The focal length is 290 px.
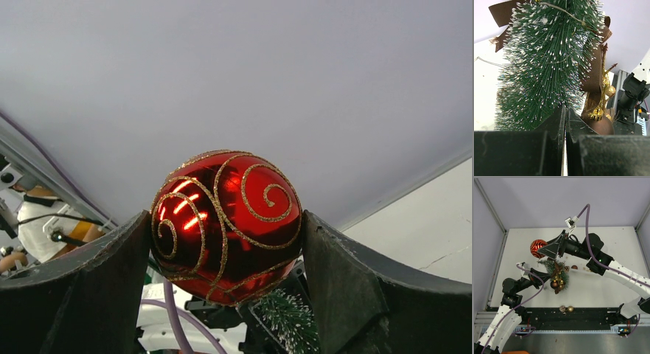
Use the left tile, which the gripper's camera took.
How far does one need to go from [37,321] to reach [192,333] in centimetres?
49.3

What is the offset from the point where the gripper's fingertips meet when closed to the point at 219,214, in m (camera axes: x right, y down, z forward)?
(-0.003, -0.006, -0.034)

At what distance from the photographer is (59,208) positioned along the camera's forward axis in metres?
0.714

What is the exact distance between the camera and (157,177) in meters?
0.678

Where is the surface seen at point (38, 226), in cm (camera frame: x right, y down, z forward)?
(-48.5, 11.6, 70.0)

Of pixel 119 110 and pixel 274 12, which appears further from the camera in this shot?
pixel 119 110

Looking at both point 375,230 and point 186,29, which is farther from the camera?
point 375,230

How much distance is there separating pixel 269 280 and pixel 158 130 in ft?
1.796

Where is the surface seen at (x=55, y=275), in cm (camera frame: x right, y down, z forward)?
(-4.5, 2.4, 7.1)

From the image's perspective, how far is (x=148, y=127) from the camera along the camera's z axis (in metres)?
0.616

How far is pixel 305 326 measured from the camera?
9.75 inches

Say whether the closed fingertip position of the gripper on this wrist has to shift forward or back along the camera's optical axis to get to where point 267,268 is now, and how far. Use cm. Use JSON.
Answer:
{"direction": "back", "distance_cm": 2.8}

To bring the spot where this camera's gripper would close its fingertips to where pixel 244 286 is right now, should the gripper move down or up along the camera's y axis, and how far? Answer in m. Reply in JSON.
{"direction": "down", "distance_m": 0.025}

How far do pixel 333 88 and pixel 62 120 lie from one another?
0.570 meters

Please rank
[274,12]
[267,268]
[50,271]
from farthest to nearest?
[274,12]
[267,268]
[50,271]

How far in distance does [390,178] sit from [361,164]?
3.67 inches

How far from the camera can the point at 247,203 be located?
0.119 m

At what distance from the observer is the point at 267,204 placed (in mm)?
122

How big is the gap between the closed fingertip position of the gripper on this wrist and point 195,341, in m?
0.426

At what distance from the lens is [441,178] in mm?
626

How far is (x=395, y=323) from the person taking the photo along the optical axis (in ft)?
0.204

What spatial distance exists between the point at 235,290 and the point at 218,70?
512 mm

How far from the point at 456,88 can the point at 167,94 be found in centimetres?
60.8

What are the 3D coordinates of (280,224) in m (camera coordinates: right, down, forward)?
(0.019, 0.019, 0.123)

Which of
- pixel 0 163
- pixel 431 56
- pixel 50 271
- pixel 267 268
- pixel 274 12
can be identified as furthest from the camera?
pixel 0 163

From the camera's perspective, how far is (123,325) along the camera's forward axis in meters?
0.100

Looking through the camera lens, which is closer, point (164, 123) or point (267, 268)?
point (267, 268)
